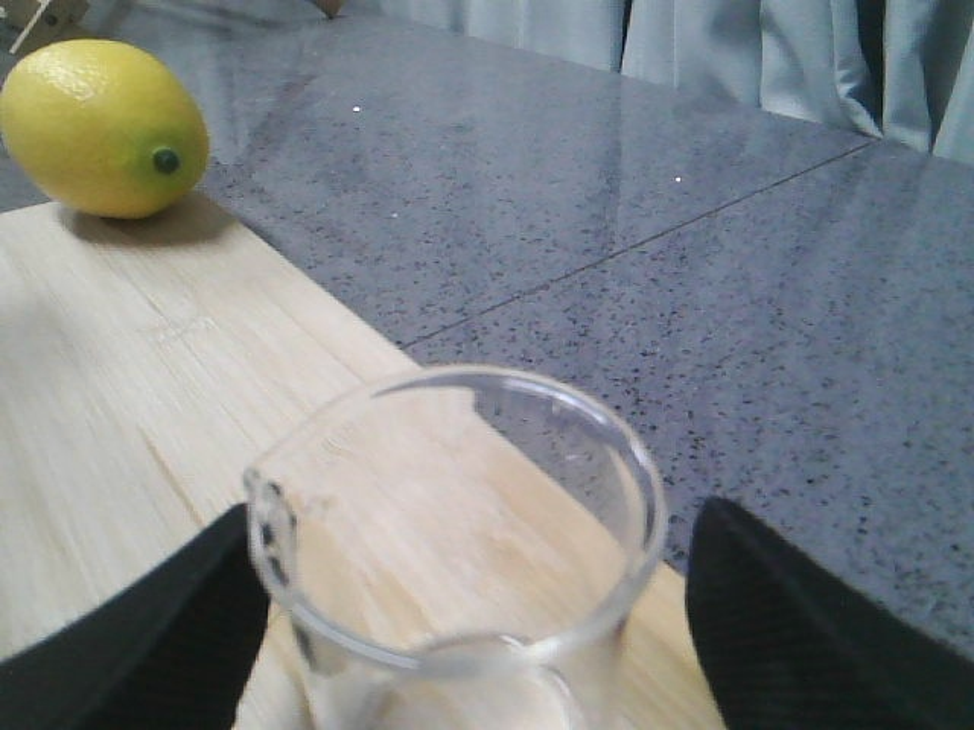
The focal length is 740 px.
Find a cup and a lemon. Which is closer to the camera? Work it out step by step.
Cup: pixel (458, 525), depth ≈ 16.3 cm
Lemon: pixel (102, 128), depth ≈ 25.4 cm
Comparison: 16.3 < 25.4
Closer to the camera: cup
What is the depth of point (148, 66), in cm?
27.2
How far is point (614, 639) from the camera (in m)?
0.141
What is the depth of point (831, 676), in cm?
7.7
